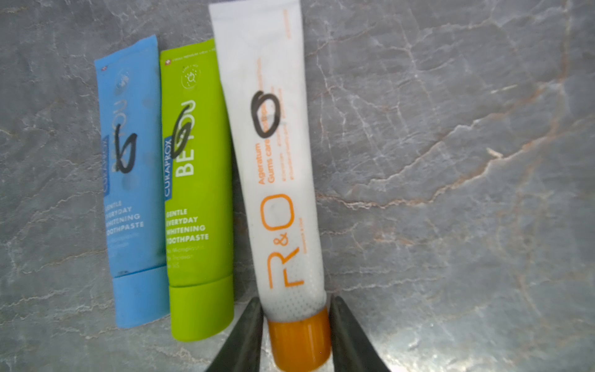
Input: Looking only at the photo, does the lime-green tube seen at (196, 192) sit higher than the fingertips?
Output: Yes.
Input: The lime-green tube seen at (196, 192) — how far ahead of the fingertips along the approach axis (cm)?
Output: 2.6 centimeters more.
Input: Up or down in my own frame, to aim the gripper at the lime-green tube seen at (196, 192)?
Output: You'd move up.
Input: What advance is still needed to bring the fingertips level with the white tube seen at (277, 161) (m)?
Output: 0.021 meters in the pointing direction.
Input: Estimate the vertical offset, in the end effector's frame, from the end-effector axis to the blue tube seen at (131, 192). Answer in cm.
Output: Shift 3.8 centimeters up.
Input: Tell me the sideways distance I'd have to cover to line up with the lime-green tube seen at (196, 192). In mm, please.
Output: 48 millimeters left.
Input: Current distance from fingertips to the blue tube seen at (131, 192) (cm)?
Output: 9.7 centimeters in a straight line.
